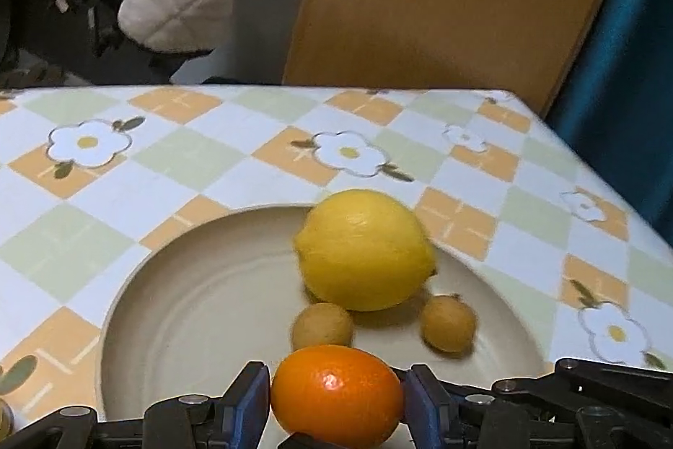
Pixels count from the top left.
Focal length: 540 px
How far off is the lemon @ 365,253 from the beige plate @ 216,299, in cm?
Estimated: 7.1 centimeters.
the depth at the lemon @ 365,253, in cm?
Looks like 23.2 centimeters.
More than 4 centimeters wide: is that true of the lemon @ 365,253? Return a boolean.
true
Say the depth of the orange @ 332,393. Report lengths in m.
0.148 meters or so.
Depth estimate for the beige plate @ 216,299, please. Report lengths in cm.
It's roughly 24.3 centimeters from the lens.
